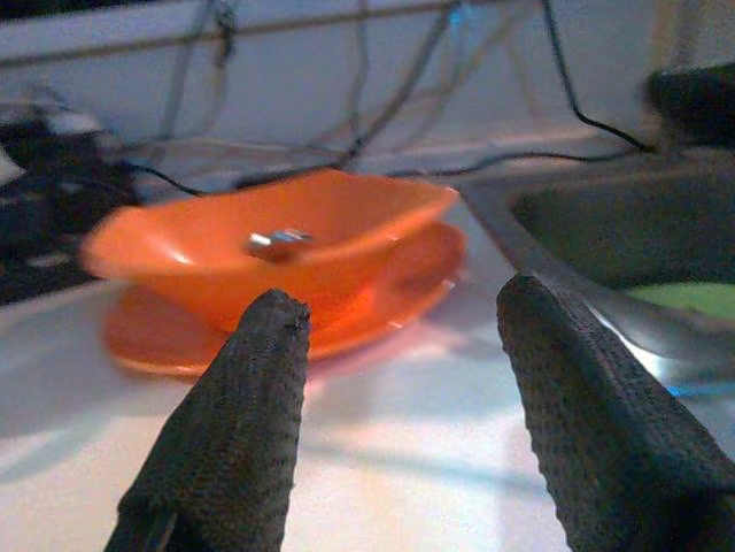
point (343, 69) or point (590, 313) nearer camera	point (590, 313)
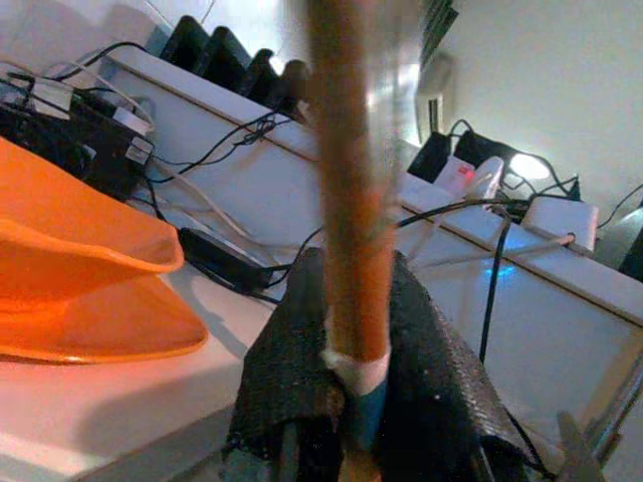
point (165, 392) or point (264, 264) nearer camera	point (165, 392)
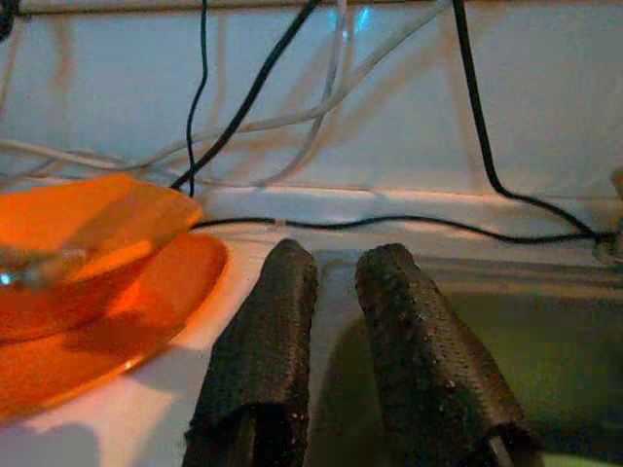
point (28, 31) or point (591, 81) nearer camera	point (591, 81)
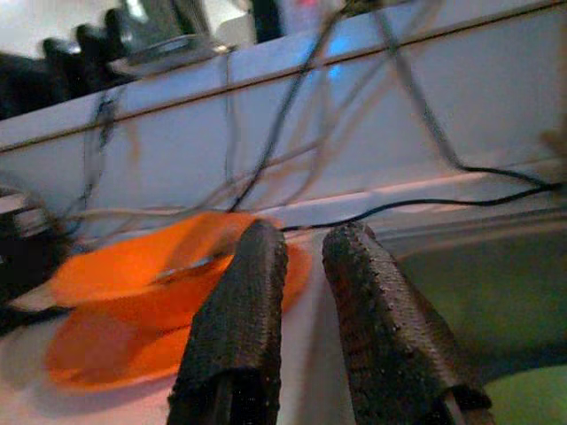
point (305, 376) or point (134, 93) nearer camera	point (305, 376)
